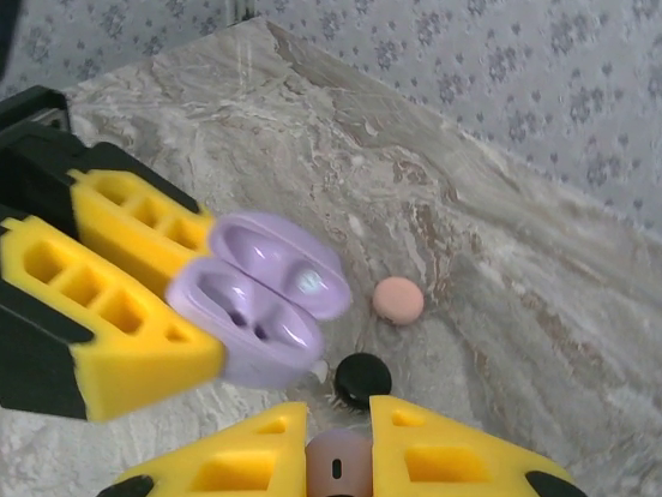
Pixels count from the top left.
<question>What's the distance from my viewpoint to the point at 212,243?
a: 0.081 m
b: 0.140 m</question>
<answer>b: 0.140 m</answer>
<question>Let me know the depth of the point at 50,345.
a: 0.311 m
b: 0.186 m
c: 0.112 m
d: 0.520 m</question>
<answer>c: 0.112 m</answer>
<question>Q: distance between the point at 439,411 and the point at 106,309?
a: 0.096 m
b: 0.344 m
c: 0.182 m</question>
<answer>b: 0.344 m</answer>
<question>1.3 m: is the point at 169,171 farther than that from the camera?
a: No
b: Yes</question>
<answer>a: No</answer>
